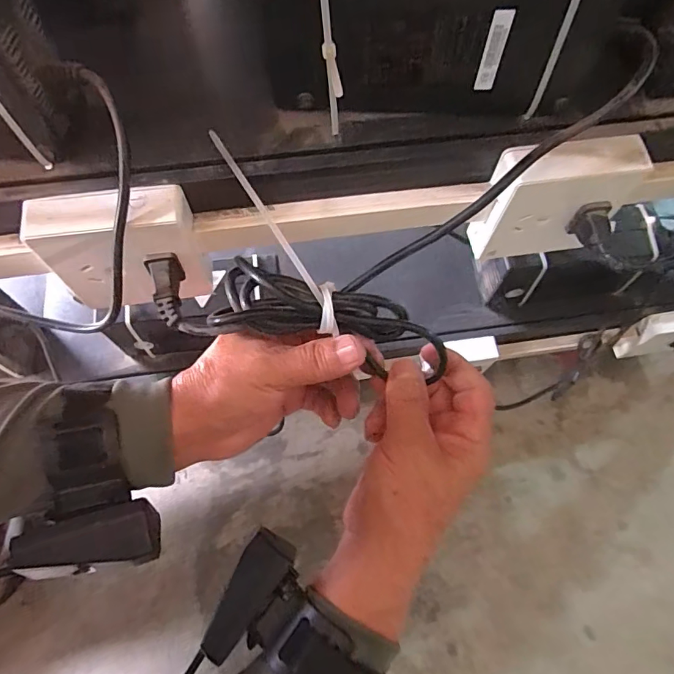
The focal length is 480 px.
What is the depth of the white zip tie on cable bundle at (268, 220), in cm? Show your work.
Edges: (212, 129), (327, 334)
Physical size: about 13.8 cm
Apparent size = sqrt((327 - 212)^2 + (334 - 129)^2) = 235 px
Distance from the camera = focal length * physical size / apparent size = 480 * 13.8 / 235 = 28.2 cm
